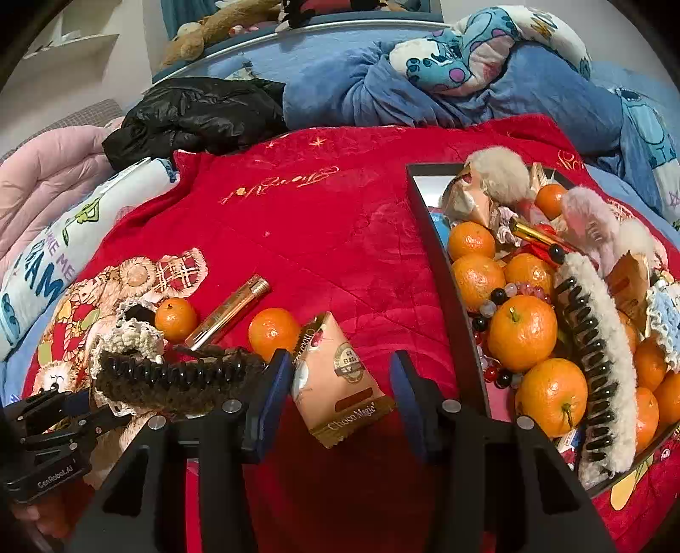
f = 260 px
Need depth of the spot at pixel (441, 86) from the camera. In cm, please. 44.0 centimeters
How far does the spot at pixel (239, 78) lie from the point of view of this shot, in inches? 31.1 inches
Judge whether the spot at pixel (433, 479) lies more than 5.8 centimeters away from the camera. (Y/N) Y
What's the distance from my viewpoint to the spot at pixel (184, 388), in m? 0.117 meters
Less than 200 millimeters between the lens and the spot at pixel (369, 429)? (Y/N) Y
